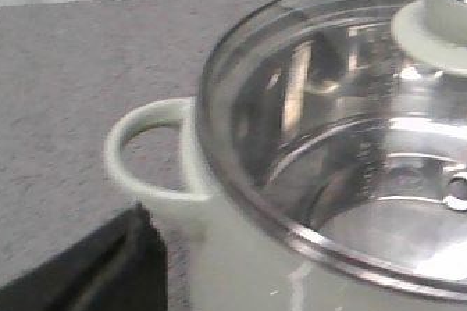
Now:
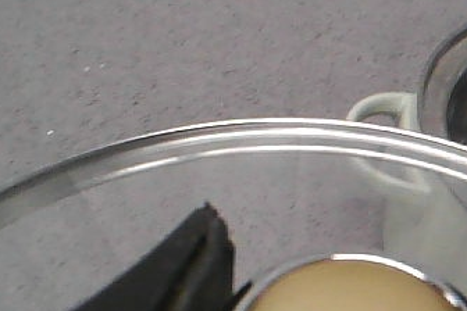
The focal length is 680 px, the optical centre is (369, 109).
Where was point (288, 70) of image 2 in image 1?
[92, 109]
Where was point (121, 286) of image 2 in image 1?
on the gripper
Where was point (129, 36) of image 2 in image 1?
out of view
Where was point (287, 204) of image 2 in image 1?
hidden
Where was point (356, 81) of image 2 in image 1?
hidden
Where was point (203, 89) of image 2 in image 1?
out of view
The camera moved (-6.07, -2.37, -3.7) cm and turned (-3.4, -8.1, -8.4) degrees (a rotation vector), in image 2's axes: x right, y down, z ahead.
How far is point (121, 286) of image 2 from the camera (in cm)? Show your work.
Same point in image 1: it moves with the camera, so can't triangulate
Depth by eye: about 8.8 cm
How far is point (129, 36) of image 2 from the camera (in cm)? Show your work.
Same point in image 1: out of view, so can't triangulate
Depth by eye: about 58.6 cm
